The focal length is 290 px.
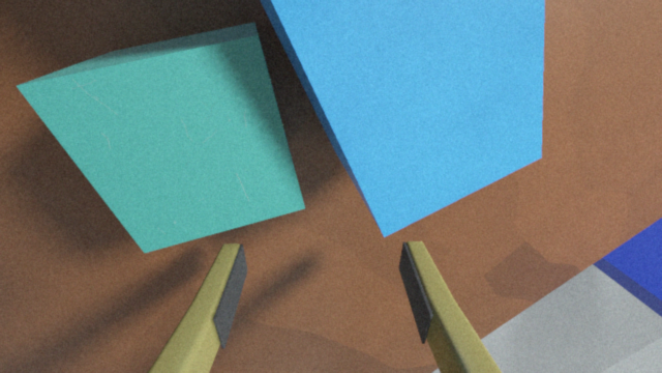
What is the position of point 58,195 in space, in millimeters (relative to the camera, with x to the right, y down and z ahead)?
(-110, 4, 117)

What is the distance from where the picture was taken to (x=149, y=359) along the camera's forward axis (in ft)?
0.599

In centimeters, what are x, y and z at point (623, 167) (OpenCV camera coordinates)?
(19.4, -1.3, 19.2)

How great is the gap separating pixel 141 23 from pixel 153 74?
5.1cm

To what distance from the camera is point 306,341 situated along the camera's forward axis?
213 millimetres

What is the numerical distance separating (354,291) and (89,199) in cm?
15.3

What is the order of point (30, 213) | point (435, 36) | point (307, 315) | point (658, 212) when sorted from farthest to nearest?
point (658, 212) > point (307, 315) > point (30, 213) > point (435, 36)

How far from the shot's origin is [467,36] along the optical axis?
0.060 metres

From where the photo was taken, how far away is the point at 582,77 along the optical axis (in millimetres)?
146

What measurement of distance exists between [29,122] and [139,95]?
75 millimetres

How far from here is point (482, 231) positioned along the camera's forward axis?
193 millimetres

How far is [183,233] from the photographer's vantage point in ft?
0.273

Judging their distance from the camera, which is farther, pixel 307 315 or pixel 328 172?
pixel 307 315

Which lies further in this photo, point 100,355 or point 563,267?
point 563,267

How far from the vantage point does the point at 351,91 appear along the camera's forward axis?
0.061 m

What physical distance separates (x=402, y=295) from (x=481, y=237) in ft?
0.226

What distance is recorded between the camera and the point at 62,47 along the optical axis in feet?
0.303
